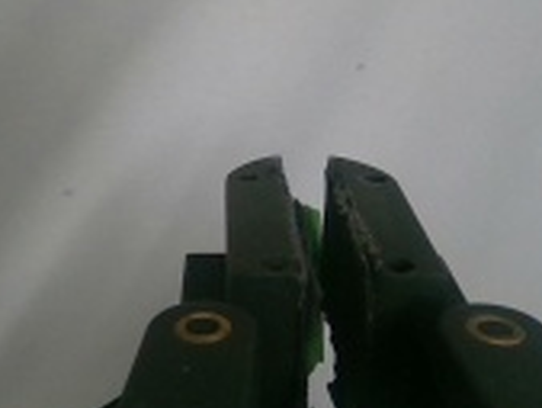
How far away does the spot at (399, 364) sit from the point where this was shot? Approximately 8.0 cm.
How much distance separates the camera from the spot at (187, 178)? 14.8 cm.
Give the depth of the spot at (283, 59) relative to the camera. The spot at (283, 59) sits about 16.3 cm away.
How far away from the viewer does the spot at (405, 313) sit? 7.9 cm or so.
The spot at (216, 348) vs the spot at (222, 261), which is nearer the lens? The nearer one is the spot at (216, 348).
